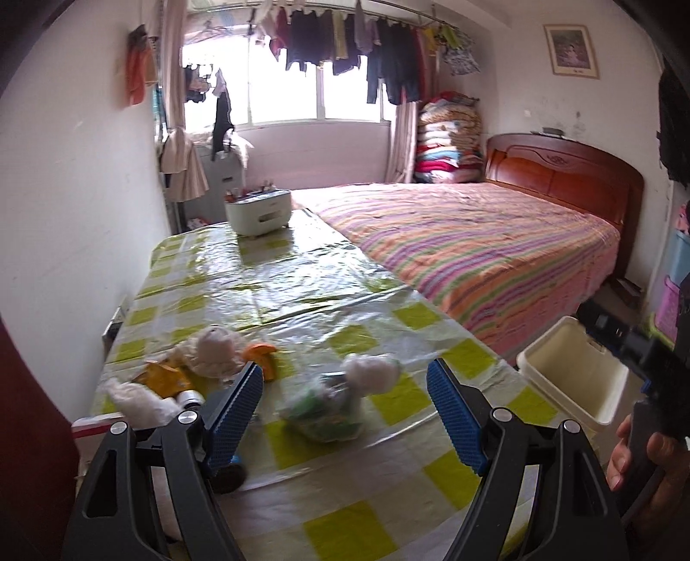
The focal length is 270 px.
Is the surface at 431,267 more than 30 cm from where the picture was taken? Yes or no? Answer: Yes
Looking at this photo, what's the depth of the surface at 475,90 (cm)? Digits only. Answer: 206.8
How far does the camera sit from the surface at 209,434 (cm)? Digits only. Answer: 6.7
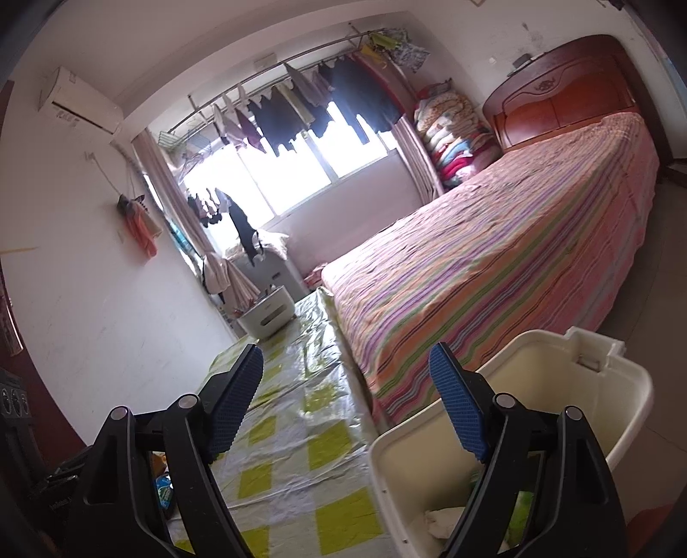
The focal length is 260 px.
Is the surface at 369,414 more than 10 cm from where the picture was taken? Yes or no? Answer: Yes
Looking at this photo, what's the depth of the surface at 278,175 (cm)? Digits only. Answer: 273.6
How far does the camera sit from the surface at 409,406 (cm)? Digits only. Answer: 35.7
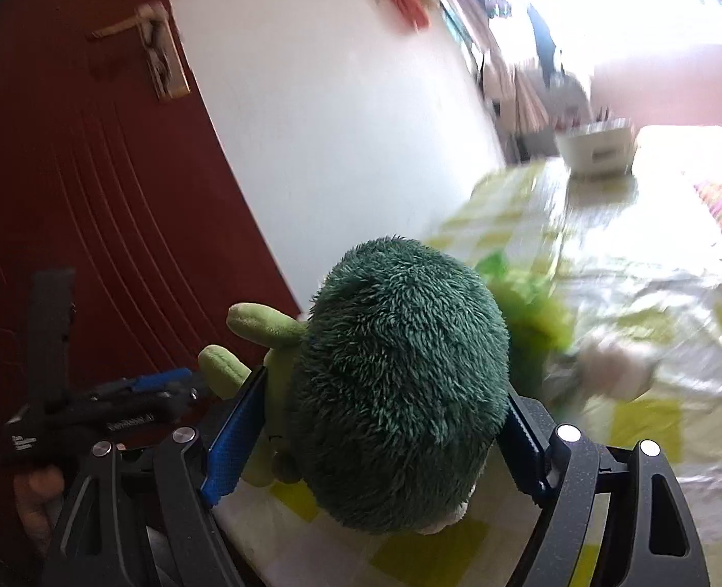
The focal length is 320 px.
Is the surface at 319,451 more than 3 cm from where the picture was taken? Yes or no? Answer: Yes
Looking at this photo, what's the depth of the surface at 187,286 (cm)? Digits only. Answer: 36.0
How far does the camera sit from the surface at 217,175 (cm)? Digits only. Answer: 37.0
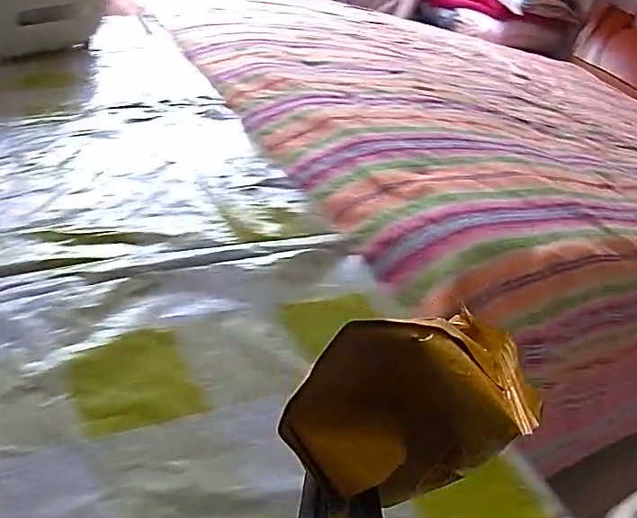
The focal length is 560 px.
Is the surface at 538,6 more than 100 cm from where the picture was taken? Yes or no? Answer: Yes
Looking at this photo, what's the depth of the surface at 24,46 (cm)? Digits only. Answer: 56.7
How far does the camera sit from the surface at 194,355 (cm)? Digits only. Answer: 24.8
